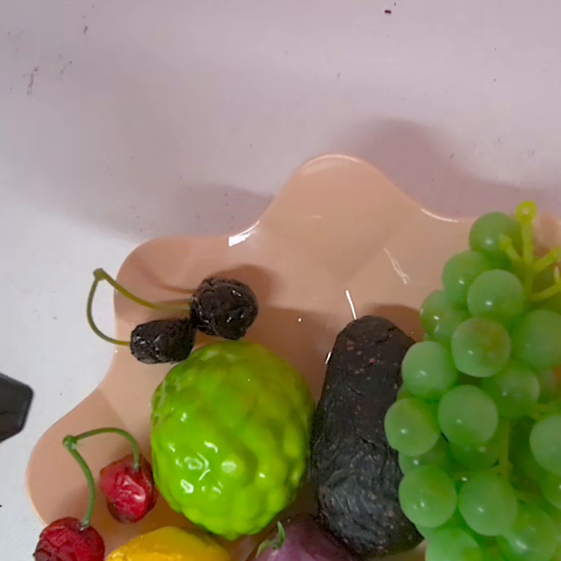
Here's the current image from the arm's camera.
If the lime-green bumpy ball and the dark avocado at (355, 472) were packed into a tray keeping their left-to-right order from the photo, which end would the dark avocado go in, left or right?
Options: left | right
right
If the dark avocado and the lime-green bumpy ball exchange spots in this image, where does the lime-green bumpy ball sit relative to the dark avocado, right or left?
Options: right | left
right
